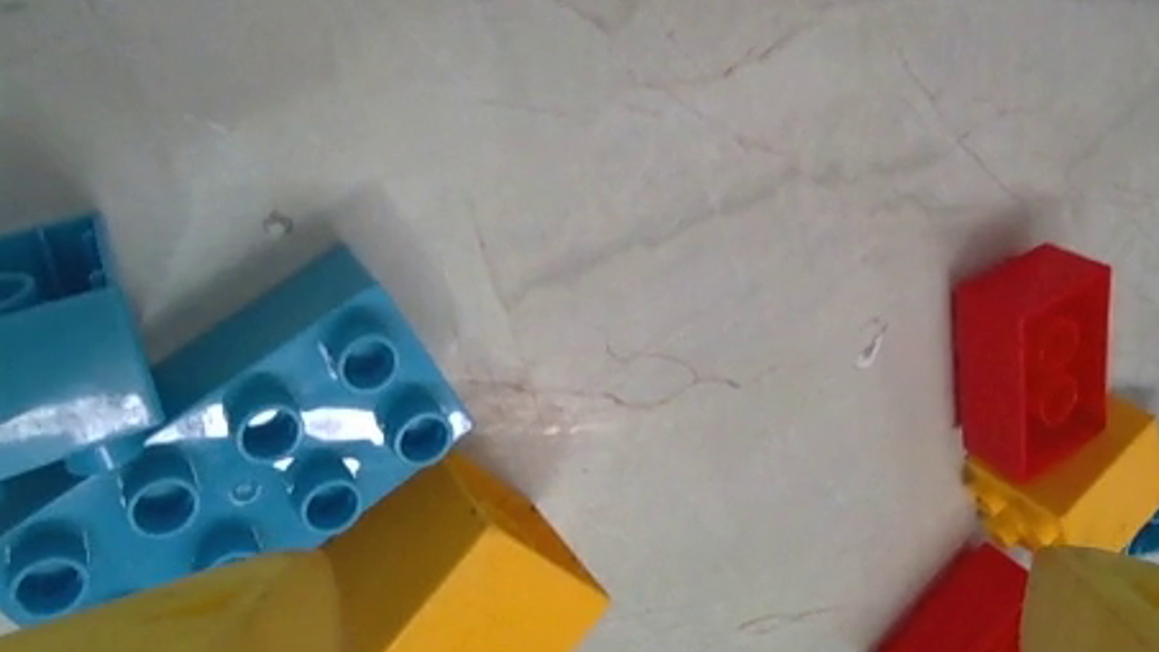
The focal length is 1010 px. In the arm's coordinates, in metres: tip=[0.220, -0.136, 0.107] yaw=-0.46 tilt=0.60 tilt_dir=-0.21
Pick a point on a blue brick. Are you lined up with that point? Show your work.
Blue brick: pixel (252, 464)
Spot straight below the gripper: (409, 340)
Offset right in the image ≈ -0.024 m
Offset up in the image ≈ -0.014 m
Image right, in the arm's axes = (cos(yaw), sin(yaw)) = (cos(-0.46), sin(-0.46)) = (0.896, -0.444)
Image up, in the arm's axes = (-sin(yaw), cos(yaw)) = (0.444, 0.896)
Move = offset right · image right + offset up · image up = -0.024 · (0.896, -0.444) + (-0.014) · (0.444, 0.896) = (-0.028, -0.002) m
New position = tip + move = (0.220, -0.136) + (-0.028, -0.002) = (0.192, -0.138) m
Distance to move = √((-0.028)² + (-0.002)²) = 0.028 m
Lined up (within 0.02 m)? 0.028 ≥ 0.02, so no
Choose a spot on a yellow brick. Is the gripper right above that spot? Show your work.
Yellow brick: pixel (461, 617)
Spot straight below the gripper: (409, 340)
Offset right in the image ≈ 0.000 m
Offset up in the image ≈ -0.043 m
Image right, in the arm's axes = (cos(yaw), sin(yaw)) = (cos(-0.46), sin(-0.46)) = (0.896, -0.444)
Image up, in the arm's axes = (-sin(yaw), cos(yaw)) = (0.444, 0.896)
Move = offset right · image right + offset up · image up = 0.000 · (0.896, -0.444) + (-0.043) · (0.444, 0.896) = (-0.019, -0.039) m
New position = tip + move = (0.220, -0.136) + (-0.019, -0.039) = (0.201, -0.175) m
Distance to move = √((-0.019)² + (-0.039)²) = 0.043 m
Lined up (within 0.02 m)? 0.043 ≥ 0.02, so no
